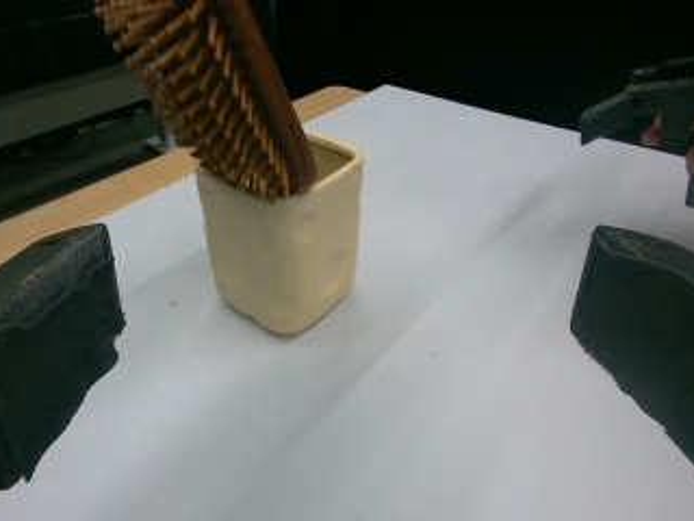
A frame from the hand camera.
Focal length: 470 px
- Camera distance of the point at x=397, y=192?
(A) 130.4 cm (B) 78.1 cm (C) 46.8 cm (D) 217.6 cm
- C
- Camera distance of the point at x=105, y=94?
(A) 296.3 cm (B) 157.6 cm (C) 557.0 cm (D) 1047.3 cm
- B
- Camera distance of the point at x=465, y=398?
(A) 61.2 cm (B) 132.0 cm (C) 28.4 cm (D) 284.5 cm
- C
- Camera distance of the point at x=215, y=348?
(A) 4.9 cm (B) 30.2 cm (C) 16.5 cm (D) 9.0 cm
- B
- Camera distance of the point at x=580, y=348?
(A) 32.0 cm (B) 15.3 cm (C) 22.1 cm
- A
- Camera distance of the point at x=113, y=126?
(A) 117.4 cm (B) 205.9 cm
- B
